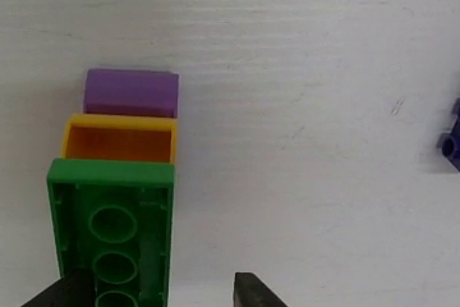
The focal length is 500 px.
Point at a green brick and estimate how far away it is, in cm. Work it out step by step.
Location: (110, 207)
Endpoints: (57, 247), (169, 253)
Apparent size = √((169 - 57)² + (253 - 247)²) = 112 px
Physical size ≈ 3.1 cm
Distance = focal length × physical size / apparent size = 500 × 3.1 / 112 = 13.8 cm
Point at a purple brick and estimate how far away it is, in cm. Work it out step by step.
Location: (114, 92)
Endpoints: (85, 90), (178, 95)
Apparent size = √((178 - 85)² + (95 - 90)²) = 93 px
Physical size ≈ 3.1 cm
Distance = focal length × physical size / apparent size = 500 × 3.1 / 93 = 16.7 cm
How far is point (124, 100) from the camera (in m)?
0.165
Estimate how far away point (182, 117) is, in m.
0.194
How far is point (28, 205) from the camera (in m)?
0.214
